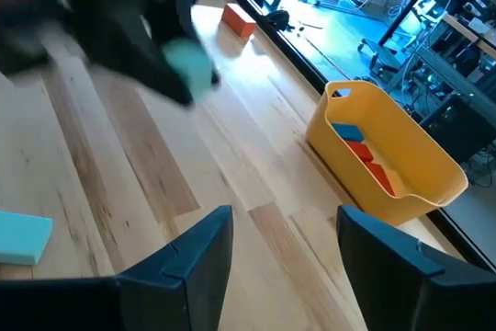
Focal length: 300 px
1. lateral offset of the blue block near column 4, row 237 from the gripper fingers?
17.4cm left.
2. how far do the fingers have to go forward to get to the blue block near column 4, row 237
6.4cm.
